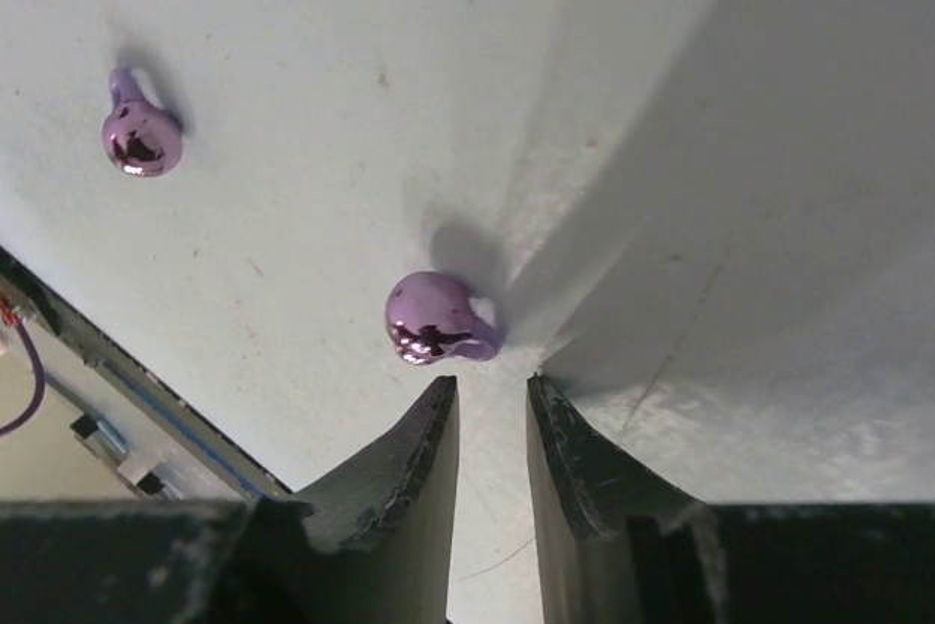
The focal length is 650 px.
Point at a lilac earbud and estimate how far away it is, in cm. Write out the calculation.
Location: (436, 326)
Edges: (440, 274), (446, 356)
Apparent size = sqrt((446 - 440)^2 + (356 - 274)^2) = 82 px
Real size ≈ 1.8 cm
Distance = focal length * real size / apparent size = 650 * 1.8 / 82 = 14.3 cm
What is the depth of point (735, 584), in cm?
3.2
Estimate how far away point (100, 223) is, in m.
0.27
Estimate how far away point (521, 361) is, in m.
0.15
